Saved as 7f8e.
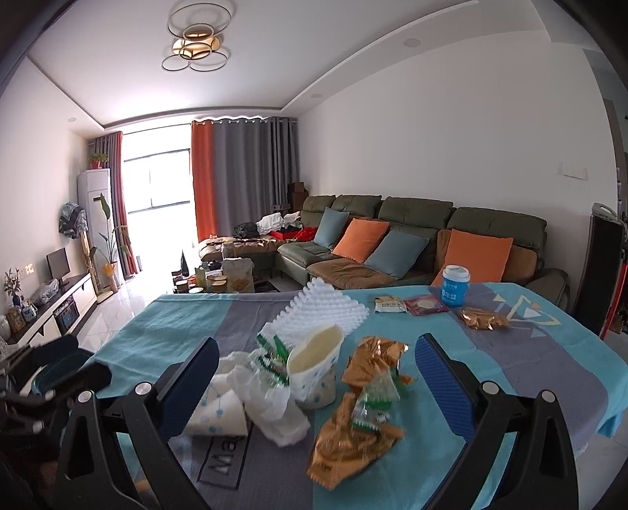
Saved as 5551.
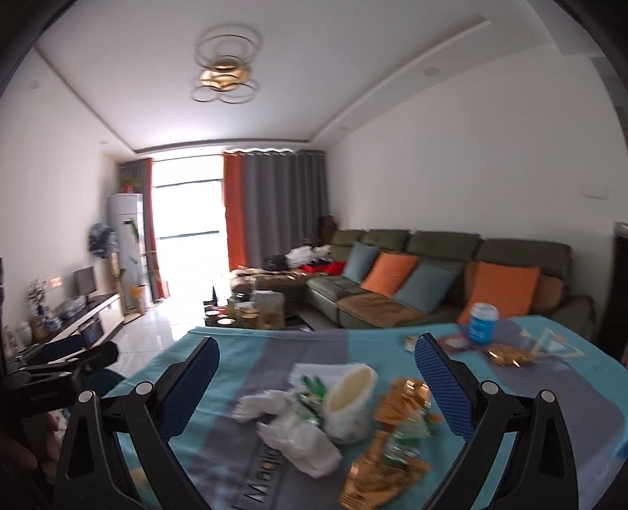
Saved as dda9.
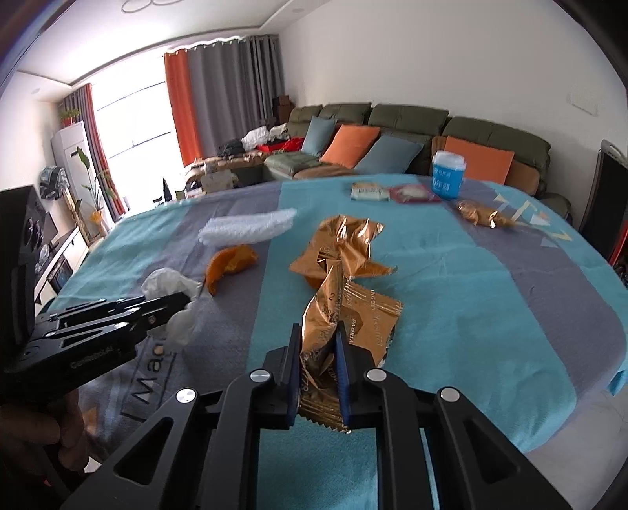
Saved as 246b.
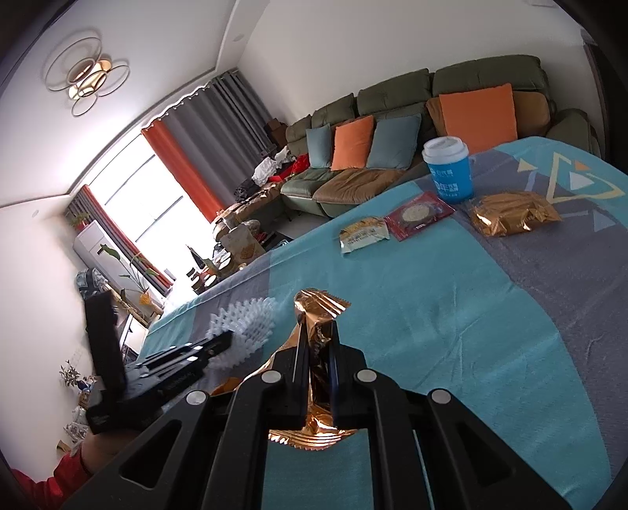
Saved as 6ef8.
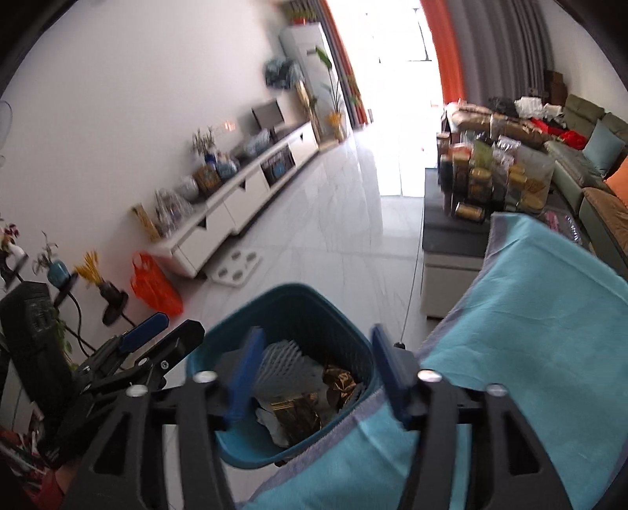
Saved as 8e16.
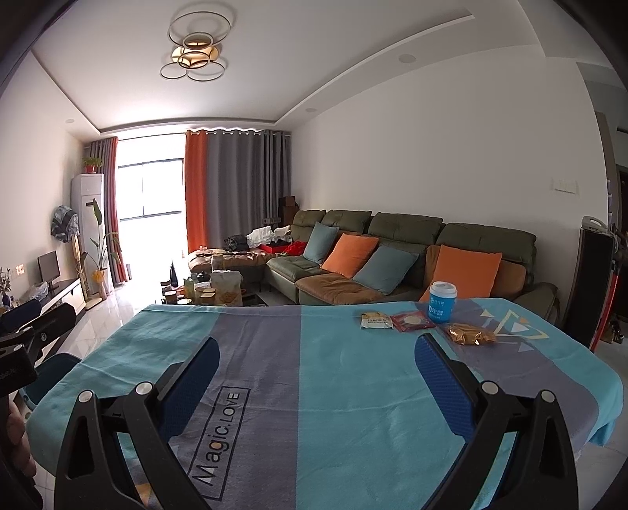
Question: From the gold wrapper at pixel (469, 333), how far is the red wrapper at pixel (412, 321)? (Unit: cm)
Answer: 12

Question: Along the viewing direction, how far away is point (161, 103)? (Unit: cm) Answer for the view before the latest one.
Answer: 118

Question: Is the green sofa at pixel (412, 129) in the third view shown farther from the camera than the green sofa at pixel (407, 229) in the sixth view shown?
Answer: No

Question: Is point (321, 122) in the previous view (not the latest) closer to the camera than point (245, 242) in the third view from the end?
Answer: No

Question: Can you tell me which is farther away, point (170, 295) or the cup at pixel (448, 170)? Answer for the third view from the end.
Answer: point (170, 295)

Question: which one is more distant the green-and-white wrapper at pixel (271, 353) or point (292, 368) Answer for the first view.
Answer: green-and-white wrapper at pixel (271, 353)

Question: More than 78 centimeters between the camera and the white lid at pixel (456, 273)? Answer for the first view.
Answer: No

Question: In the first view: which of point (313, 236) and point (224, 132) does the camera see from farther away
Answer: point (224, 132)

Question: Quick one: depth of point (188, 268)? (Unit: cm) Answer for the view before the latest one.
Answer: 134

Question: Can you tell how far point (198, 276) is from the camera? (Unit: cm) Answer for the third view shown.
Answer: 23

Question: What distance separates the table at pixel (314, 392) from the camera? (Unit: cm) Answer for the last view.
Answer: 27

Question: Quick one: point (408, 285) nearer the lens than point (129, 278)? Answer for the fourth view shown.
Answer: Yes

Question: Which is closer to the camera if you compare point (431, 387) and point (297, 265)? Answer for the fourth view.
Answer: point (431, 387)

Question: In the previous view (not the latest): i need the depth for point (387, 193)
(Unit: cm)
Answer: 171

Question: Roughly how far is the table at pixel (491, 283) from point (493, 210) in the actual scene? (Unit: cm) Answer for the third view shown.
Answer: 18

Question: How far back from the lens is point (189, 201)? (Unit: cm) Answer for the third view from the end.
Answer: 341

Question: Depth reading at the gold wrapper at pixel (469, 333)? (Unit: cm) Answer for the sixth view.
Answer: 35

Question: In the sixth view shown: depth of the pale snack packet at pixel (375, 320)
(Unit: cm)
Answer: 45

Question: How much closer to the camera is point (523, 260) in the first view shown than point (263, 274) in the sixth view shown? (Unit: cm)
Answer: 163

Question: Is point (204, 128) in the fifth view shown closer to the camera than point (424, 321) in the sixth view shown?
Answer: No

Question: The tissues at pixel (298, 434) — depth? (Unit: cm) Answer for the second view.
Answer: 20

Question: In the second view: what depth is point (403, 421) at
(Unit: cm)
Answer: 20

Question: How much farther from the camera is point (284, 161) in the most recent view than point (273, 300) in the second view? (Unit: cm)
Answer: 261

